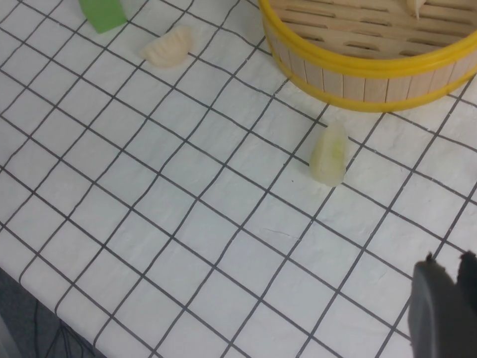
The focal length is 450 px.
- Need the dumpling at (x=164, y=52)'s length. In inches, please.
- Around 2.0 in long.
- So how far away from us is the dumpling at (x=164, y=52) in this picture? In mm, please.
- It's roughly 447 mm from the lens.
